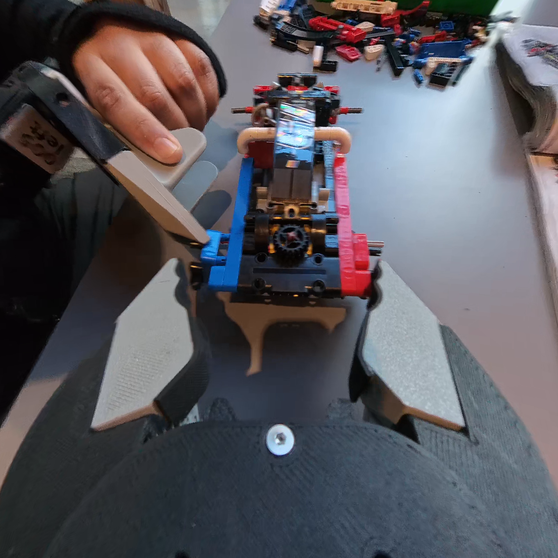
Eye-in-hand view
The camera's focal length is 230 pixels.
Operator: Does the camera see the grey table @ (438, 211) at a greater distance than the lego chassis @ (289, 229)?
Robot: Yep.
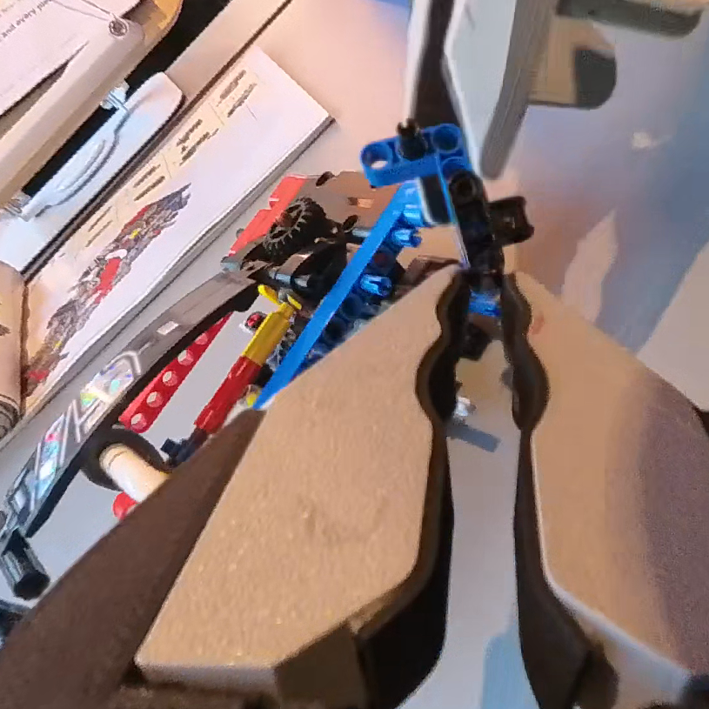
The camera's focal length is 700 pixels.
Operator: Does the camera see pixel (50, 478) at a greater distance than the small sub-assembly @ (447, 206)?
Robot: Yep.
